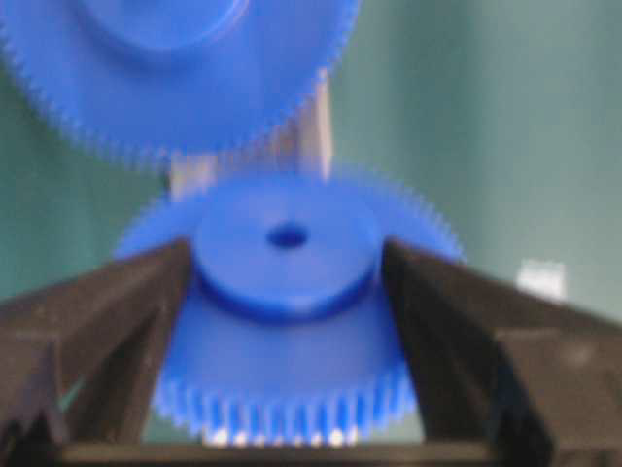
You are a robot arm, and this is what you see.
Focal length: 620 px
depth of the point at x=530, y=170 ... 23.7 cm.
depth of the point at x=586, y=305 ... 24.0 cm.
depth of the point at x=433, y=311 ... 12.1 cm.
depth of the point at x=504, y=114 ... 23.5 cm.
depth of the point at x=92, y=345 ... 11.3 cm.
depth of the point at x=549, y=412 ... 8.0 cm.
